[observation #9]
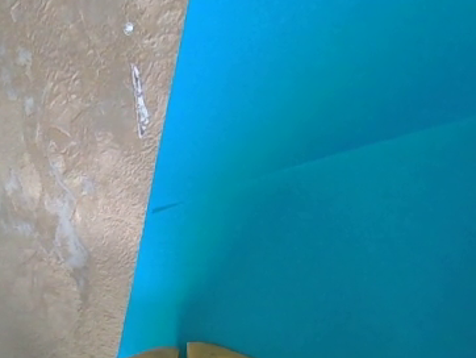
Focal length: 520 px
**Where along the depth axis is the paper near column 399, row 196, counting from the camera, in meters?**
0.065

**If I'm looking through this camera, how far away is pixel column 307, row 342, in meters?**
0.077

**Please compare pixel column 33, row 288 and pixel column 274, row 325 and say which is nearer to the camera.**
pixel column 274, row 325

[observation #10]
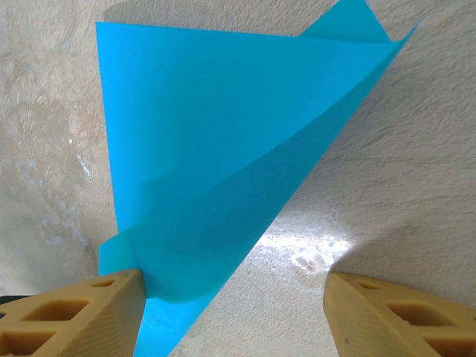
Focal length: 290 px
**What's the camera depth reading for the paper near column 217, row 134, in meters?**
0.085

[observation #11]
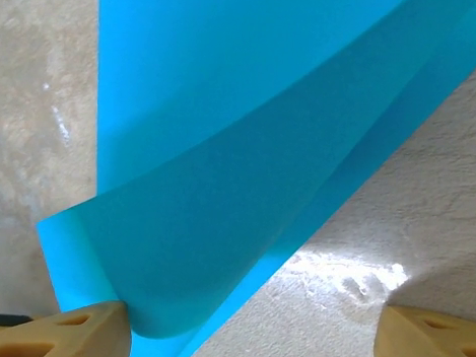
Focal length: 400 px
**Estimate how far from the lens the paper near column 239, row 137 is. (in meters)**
0.086

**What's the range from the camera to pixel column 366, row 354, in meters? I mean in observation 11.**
0.095

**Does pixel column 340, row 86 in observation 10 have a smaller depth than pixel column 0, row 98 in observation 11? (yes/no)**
Yes

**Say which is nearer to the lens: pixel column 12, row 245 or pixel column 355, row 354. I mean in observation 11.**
pixel column 355, row 354

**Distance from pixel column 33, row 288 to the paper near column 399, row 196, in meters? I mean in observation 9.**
0.101

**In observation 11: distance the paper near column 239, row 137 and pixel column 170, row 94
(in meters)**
0.020

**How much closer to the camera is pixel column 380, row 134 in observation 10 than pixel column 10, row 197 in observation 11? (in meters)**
0.082

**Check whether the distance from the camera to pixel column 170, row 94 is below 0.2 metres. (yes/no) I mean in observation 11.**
Yes

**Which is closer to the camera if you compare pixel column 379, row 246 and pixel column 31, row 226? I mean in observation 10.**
pixel column 379, row 246

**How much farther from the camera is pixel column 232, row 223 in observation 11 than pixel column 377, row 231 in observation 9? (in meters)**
0.025

